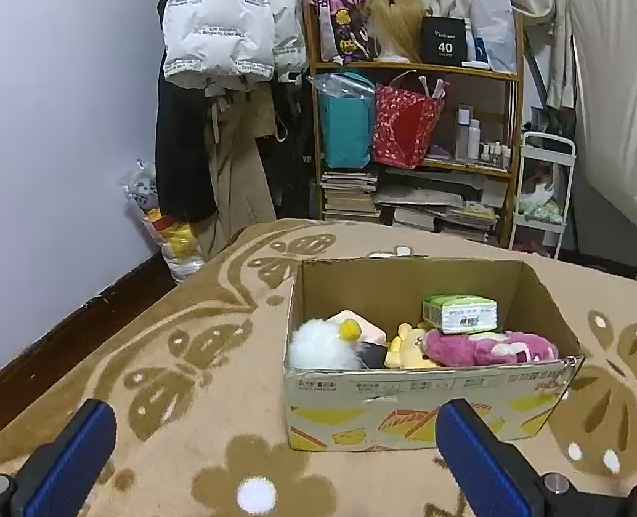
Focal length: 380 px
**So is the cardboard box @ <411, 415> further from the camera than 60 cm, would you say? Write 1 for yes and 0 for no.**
0

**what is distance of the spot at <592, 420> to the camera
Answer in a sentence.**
Looking through the camera, the spot at <592, 420> is about 29.8 cm away.

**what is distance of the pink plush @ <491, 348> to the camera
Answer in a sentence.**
Looking through the camera, the pink plush @ <491, 348> is about 27.1 cm away.

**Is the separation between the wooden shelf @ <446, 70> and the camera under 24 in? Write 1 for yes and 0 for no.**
0

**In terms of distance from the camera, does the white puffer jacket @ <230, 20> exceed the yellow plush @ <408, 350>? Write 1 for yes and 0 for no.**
1

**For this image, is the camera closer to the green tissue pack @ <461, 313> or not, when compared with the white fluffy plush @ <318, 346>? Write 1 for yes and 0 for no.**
0

